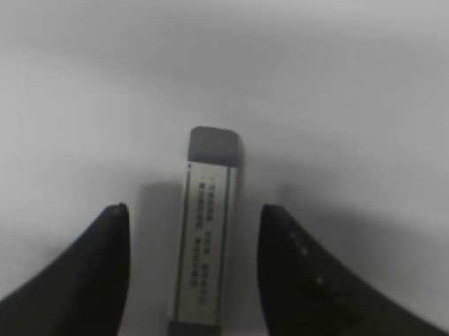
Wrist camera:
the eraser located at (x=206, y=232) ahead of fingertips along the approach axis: 6 millimeters
